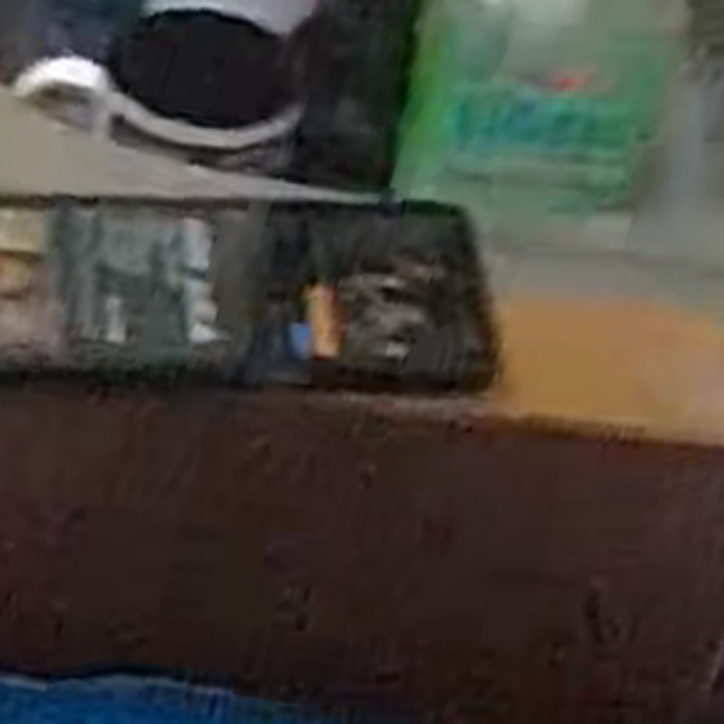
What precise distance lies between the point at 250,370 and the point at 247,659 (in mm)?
161

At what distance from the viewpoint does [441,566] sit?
25.64 inches

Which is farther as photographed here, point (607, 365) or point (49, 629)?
point (49, 629)

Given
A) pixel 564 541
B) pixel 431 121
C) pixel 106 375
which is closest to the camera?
pixel 106 375

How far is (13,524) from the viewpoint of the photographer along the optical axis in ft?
2.073

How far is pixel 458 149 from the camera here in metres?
0.745

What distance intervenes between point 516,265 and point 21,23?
43.5 cm

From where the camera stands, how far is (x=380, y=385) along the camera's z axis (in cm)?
58.0

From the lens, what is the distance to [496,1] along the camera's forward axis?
26.72 inches

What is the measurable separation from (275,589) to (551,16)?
0.224m

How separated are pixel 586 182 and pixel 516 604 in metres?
0.185

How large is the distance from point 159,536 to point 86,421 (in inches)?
2.64

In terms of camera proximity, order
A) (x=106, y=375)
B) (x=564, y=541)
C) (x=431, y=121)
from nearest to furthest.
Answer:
(x=106, y=375) → (x=564, y=541) → (x=431, y=121)

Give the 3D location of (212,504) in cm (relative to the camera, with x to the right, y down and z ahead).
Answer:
(-5.0, 4.7, 62.2)

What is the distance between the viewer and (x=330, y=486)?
0.616m

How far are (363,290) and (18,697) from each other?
0.617ft

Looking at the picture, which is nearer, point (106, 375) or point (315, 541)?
point (106, 375)

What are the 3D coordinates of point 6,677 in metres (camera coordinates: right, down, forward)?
(-0.124, 0.110, 0.638)

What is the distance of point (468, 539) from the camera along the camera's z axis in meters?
0.639

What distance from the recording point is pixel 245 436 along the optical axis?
592 millimetres

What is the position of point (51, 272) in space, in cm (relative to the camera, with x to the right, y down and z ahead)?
(-9.7, -2.8, 58.2)

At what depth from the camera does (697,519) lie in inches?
24.90

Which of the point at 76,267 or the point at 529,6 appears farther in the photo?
the point at 529,6
